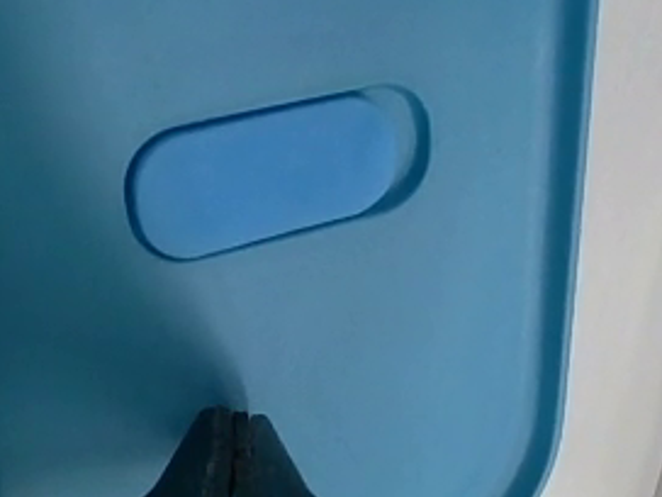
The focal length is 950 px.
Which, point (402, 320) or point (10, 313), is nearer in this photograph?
point (10, 313)

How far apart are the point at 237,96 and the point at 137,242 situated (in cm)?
2.4

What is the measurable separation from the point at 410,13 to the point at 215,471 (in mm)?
68

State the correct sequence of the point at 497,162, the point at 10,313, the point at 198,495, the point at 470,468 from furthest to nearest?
the point at 470,468 > the point at 497,162 > the point at 10,313 > the point at 198,495

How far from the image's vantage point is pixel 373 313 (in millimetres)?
152

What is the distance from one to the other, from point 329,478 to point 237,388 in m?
0.027

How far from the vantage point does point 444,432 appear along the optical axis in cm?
16.9

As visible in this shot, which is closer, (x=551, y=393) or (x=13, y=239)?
(x=13, y=239)

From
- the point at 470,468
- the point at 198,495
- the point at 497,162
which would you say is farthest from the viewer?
the point at 470,468

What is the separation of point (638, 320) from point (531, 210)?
11.4 cm

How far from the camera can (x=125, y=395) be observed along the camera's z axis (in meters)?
0.139

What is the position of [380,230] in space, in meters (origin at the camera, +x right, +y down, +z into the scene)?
(0.007, -0.003, 0.147)

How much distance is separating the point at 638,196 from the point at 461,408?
9.6 centimetres

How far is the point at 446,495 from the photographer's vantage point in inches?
6.90

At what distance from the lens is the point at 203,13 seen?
0.401 ft

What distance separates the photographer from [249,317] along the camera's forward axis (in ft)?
0.469

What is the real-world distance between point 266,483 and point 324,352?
1.75 inches

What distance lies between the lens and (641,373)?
26.7 cm

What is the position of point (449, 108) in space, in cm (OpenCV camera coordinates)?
(1.7, -2.0, 14.4)

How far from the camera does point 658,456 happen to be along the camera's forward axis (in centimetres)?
28.7

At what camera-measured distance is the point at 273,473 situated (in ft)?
0.371

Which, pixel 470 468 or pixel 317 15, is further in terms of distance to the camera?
pixel 470 468

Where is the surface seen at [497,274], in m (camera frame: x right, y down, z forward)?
(0.027, 0.004, 0.160)
